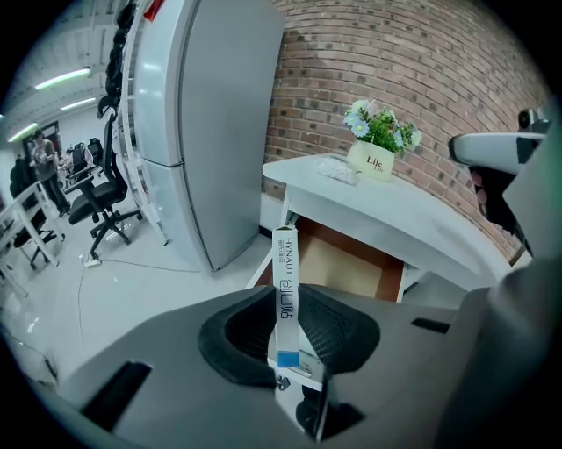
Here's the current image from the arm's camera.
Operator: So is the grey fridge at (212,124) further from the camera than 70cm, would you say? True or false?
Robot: False.
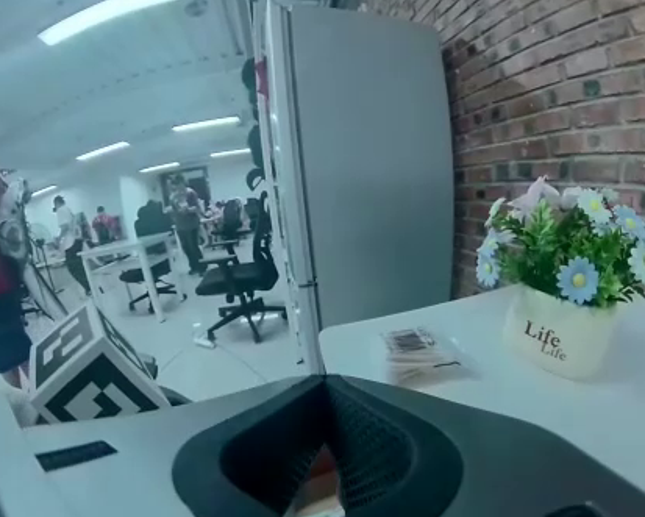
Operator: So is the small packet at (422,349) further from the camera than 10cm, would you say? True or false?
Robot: True.
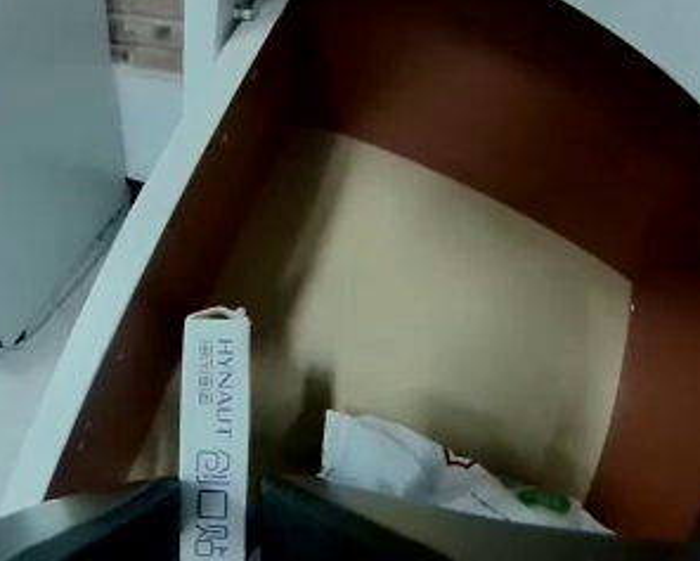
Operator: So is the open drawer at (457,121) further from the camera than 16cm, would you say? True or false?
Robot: True.
